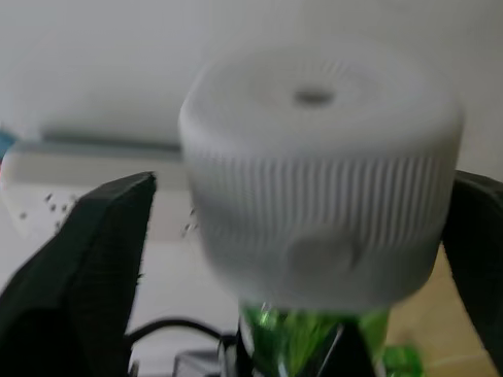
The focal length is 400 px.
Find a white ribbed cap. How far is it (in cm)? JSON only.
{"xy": [322, 145], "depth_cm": 6.3}
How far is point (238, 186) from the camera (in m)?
0.069
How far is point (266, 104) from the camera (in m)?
0.077
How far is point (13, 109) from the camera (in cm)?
22.4
